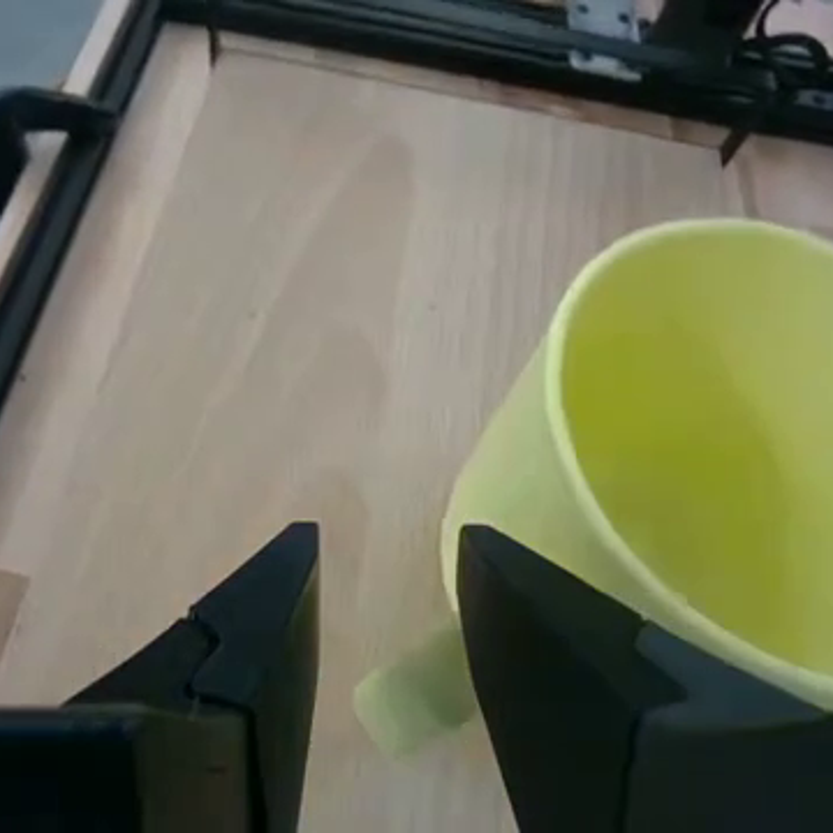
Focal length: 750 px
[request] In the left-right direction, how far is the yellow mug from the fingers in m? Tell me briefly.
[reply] 0.076 metres right, more or less.
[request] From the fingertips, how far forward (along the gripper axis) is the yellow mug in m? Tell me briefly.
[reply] The yellow mug: 0.040 metres.
